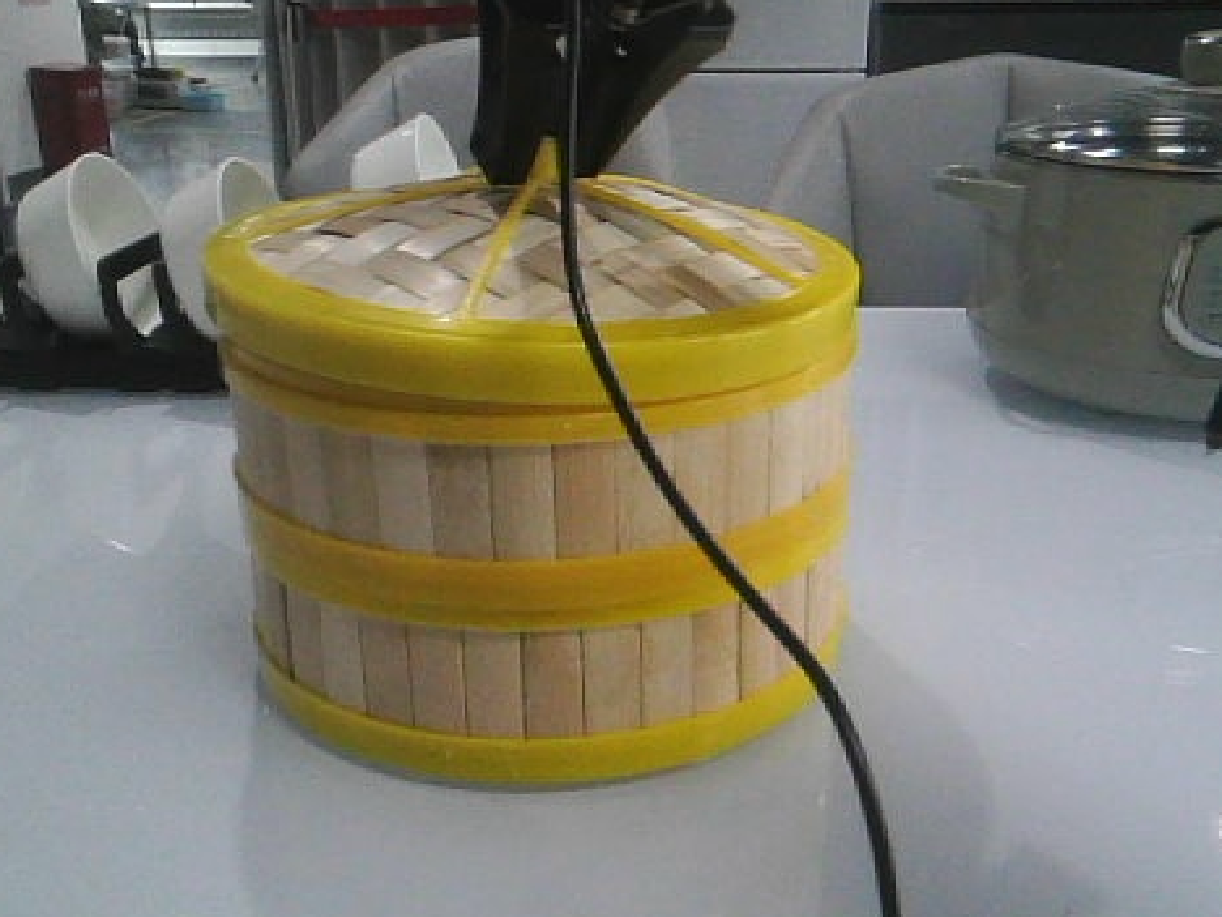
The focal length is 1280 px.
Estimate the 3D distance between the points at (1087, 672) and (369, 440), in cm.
27.5
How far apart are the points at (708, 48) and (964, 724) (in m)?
0.235
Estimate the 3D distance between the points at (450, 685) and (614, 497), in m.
0.078
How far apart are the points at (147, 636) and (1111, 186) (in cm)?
50.9
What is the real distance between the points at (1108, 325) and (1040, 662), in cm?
26.8
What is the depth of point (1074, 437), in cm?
70.7
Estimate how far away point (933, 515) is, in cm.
60.5
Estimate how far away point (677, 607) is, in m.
0.387
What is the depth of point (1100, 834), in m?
0.383
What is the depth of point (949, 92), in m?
1.109
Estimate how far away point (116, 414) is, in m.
0.756
